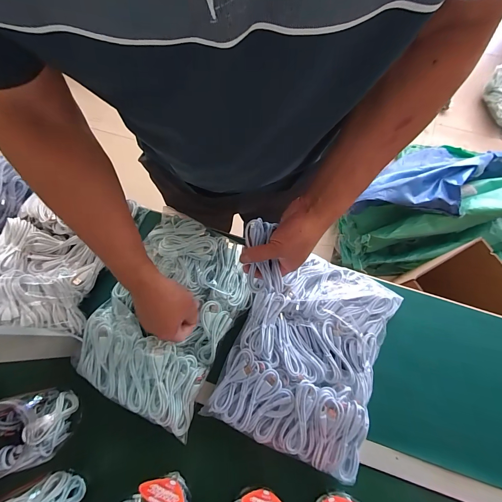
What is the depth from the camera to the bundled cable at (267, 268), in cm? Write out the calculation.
Edges: (260, 218), (269, 292)
Actual span parallel to the image plane ≈ 11.4 cm
Apparent span = √((269 - 260)² + (292 - 218)²) = 75 px
Focal length ≈ 280 px
Distance from the camera = focal length × actual span / apparent span = 280 × 11.4 / 75 = 42.6 cm
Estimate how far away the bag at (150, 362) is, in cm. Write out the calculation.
Edges: (210, 230), (122, 406)
Actual span parallel to the image plane ≈ 36.9 cm
Apparent span = √((210 - 122)² + (406 - 230)²) = 197 px
Distance from the camera = focal length × actual span / apparent span = 280 × 36.9 / 197 = 52.4 cm
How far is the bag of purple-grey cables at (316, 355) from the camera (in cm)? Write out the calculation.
Edges: (352, 270), (278, 451)
Actual span parallel to the image plane ≈ 35.6 cm
Apparent span = √((352 - 278)² + (451 - 270)²) = 196 px
Distance from the camera = focal length × actual span / apparent span = 280 × 35.6 / 196 = 50.9 cm
